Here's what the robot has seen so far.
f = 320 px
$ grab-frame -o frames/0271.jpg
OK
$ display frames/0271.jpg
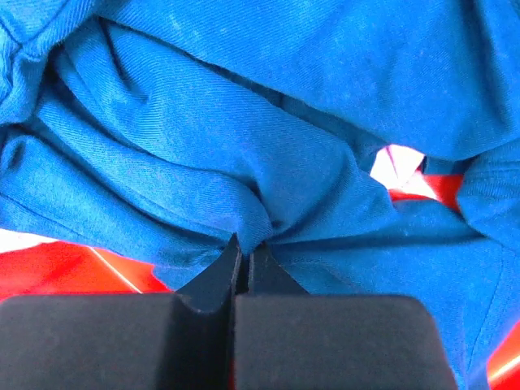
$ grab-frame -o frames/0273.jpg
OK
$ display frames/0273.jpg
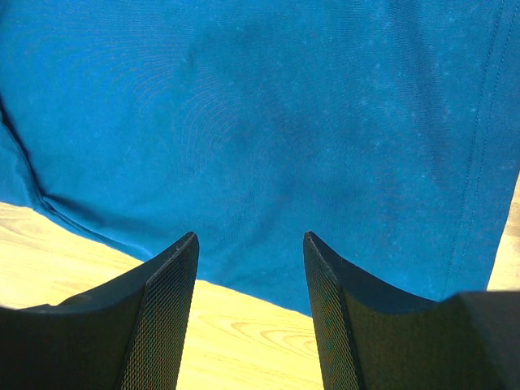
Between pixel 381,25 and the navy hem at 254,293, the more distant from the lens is the navy hem at 254,293.
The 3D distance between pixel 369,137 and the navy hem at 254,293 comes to 0.165 meters.
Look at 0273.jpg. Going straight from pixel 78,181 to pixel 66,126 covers 0.050 meters.
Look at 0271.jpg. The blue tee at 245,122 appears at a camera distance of 0.112 meters.
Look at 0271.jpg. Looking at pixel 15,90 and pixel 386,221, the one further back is pixel 386,221.
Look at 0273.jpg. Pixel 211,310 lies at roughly 0.305 meters from the camera.
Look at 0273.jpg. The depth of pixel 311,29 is 0.194 meters.
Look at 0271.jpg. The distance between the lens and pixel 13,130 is 0.124 meters.
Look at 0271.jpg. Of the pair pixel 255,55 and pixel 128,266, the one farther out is pixel 128,266.
